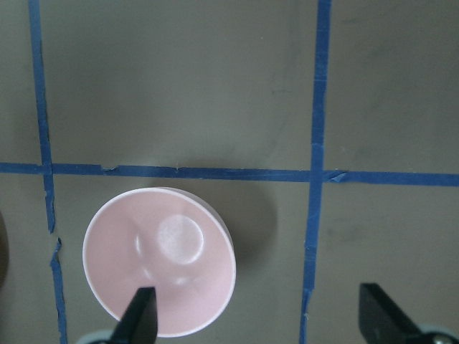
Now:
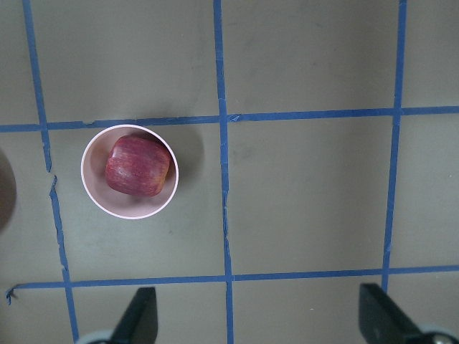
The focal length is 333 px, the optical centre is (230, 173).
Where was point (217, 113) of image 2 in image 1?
[308, 167]
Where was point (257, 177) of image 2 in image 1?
[365, 274]
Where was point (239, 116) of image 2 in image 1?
[345, 174]
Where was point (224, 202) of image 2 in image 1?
[304, 306]
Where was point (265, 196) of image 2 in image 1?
hidden
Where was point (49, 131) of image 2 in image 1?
[54, 176]
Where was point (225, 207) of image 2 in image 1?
[305, 314]
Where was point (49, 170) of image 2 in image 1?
[51, 231]
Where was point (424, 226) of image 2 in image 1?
out of view
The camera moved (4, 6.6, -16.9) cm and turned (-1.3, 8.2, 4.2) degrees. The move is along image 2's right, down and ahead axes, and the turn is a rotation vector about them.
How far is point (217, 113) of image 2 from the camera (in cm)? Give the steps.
In image 1: (308, 167)
Lens distortion: small
With the camera's turn undone = (308, 167) rotated by (1.3, -8.2, -4.2) degrees = (258, 156)
Disparity in y = 156 - 113 = 43 px
Pixels from centre = 156 - 173 = -17 px
Depth = (focal length * move down - pixels from centre * move ahead) / disparity = (333 * 6.6 - (-17) * (-16.9)) / 43 = (2197.8 - 287.3) / 43 = 1910.5 / 43 = 44.4 cm
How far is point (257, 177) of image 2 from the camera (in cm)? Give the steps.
In image 1: (365, 274)
Lens distortion: small
With the camera's turn undone = (365, 274) rotated by (1.3, -8.2, -4.2) degrees = (318, 253)
Disparity in y = 253 - 177 = 76 px
Pixels from centre = 253 - 173 = 80 px
Depth = (focal length * move down - pixels from centre * move ahead) / disparity = (333 * 6.6 - 80 * (-16.9)) / 76 = (2197.8 - (-1352)) / 76 = 3549.8 / 76 = 46.7 cm
